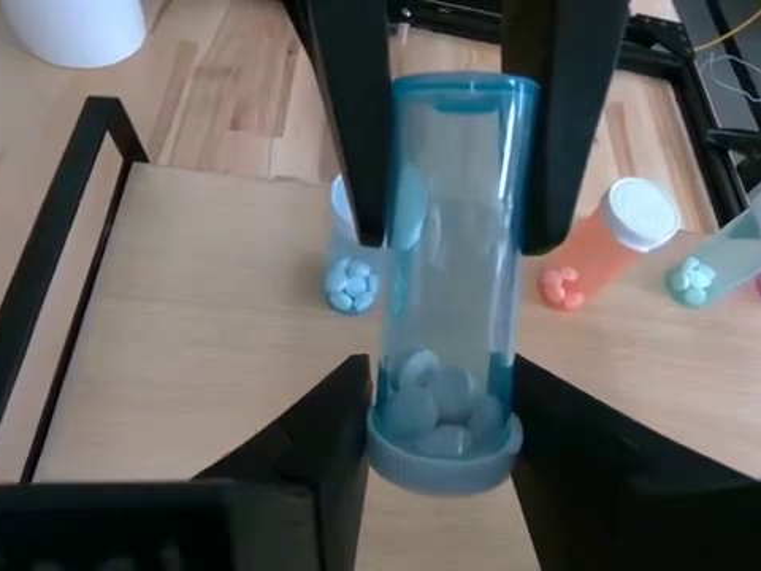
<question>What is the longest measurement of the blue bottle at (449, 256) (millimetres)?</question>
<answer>It's about 65 millimetres long.</answer>
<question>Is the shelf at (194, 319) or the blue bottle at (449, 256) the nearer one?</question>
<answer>The blue bottle is the nearer one.</answer>
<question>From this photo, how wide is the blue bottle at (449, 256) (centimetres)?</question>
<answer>Around 2 centimetres across.</answer>
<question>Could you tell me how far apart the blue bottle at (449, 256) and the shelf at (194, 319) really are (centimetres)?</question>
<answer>Around 14 centimetres, point to point.</answer>
